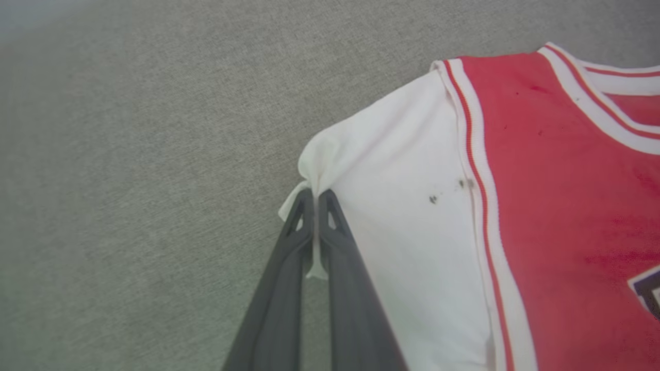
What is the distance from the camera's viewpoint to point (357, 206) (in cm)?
13.8

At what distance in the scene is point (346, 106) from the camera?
0.155m

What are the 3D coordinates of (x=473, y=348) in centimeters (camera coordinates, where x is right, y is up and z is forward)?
(6.9, -8.2, 11.8)

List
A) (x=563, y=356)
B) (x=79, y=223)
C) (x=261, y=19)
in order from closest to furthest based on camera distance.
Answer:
1. (x=563, y=356)
2. (x=79, y=223)
3. (x=261, y=19)

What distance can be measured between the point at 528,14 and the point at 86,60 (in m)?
0.318

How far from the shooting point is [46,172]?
0.507 ft

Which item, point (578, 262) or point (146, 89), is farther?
point (146, 89)

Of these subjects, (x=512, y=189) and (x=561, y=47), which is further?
(x=561, y=47)

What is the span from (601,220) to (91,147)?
30.3 centimetres

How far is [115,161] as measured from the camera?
0.503ft

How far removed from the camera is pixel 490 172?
0.450 ft

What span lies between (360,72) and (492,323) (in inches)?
6.12

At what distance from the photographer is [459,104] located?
5.73 inches

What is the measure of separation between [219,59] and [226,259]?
0.422ft

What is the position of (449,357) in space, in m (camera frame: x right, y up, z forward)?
(0.058, -0.086, 0.118)

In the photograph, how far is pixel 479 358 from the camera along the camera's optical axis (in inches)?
4.60

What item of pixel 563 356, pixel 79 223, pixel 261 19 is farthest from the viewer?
pixel 261 19

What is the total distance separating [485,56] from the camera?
0.521 feet

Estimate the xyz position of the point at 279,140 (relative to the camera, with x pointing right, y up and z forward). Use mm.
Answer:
(-29, 22, 152)

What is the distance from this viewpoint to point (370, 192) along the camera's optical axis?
0.139m

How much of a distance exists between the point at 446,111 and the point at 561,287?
4.28 inches

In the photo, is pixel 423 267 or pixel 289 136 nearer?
pixel 423 267

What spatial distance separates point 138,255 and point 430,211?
0.164m
